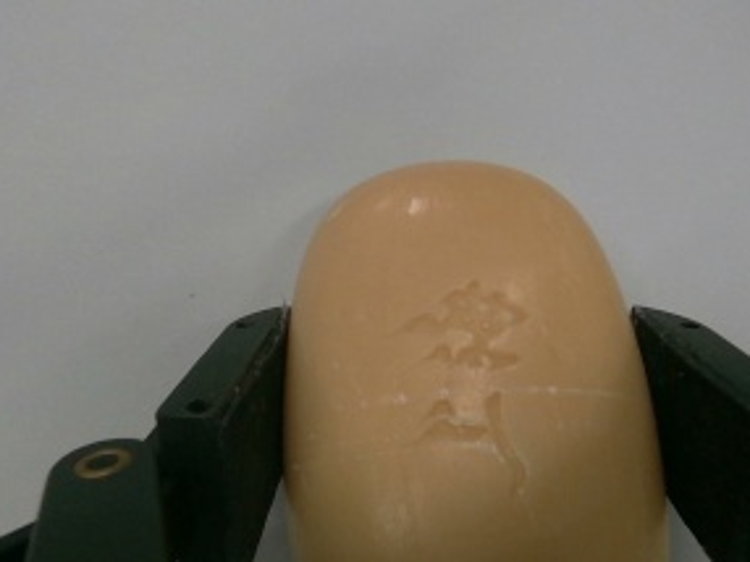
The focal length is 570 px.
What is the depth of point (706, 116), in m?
0.132
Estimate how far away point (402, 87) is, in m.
0.136
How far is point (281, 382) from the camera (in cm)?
8.5
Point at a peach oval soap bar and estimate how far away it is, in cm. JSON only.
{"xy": [475, 484], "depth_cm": 6.8}
